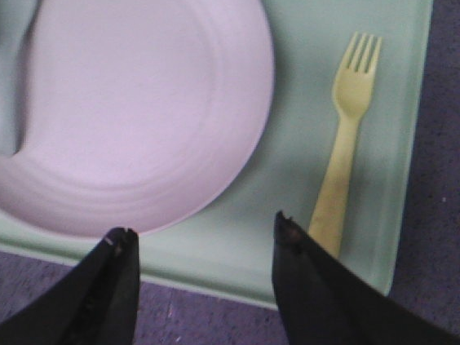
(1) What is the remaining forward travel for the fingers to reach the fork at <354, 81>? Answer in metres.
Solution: 0.176 m
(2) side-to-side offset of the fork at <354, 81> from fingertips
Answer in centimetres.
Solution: 10.3 cm right
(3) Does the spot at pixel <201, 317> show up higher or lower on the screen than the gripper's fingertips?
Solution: lower
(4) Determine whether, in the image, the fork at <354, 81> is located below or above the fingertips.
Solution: above
